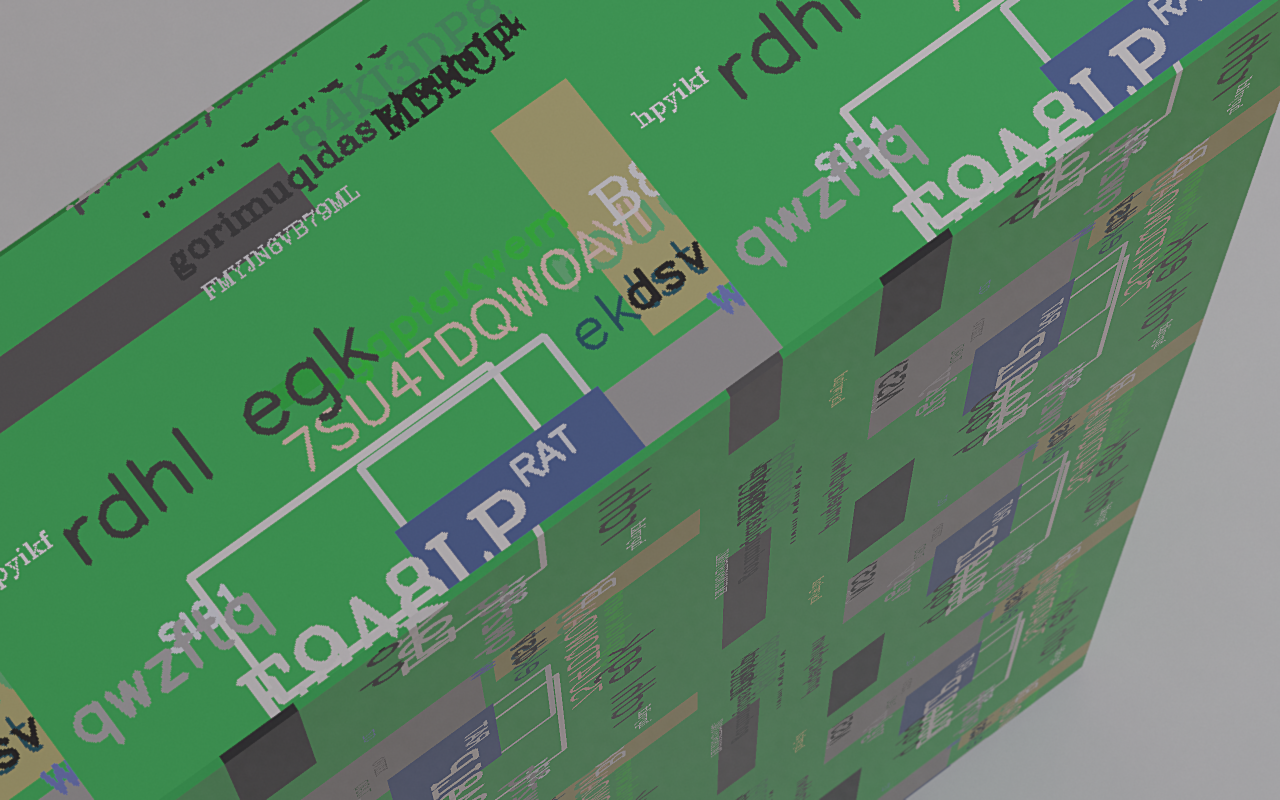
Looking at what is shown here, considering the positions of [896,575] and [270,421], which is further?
[896,575]

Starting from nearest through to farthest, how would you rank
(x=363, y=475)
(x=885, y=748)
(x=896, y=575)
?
(x=363, y=475) < (x=896, y=575) < (x=885, y=748)

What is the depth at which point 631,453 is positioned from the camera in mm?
445

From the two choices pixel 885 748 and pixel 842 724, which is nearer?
pixel 842 724

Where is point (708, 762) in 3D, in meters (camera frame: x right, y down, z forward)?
(0.009, 0.049, 0.599)

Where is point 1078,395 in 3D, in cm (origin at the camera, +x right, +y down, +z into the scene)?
(5.5, -0.1, 55.9)

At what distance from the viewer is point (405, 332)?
1.472 feet

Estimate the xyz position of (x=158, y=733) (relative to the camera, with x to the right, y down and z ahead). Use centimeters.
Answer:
(-4.7, 3.3, 43.7)

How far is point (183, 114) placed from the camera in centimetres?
77.6

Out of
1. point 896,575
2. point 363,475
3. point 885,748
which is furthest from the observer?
point 885,748

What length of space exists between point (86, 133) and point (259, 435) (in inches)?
13.34

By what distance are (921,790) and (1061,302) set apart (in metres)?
0.242

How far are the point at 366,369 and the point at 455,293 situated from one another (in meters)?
0.012

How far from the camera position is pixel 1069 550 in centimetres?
64.5

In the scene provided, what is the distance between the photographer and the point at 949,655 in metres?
0.652

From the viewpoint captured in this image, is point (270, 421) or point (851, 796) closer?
point (270, 421)

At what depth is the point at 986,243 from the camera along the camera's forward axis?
1.522 feet

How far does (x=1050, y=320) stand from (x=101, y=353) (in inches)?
4.75

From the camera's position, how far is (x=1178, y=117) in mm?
473

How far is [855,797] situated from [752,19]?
0.870 feet

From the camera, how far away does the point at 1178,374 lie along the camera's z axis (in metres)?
0.590

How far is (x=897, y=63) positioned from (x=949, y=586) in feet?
0.534

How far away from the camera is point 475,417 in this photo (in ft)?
1.463
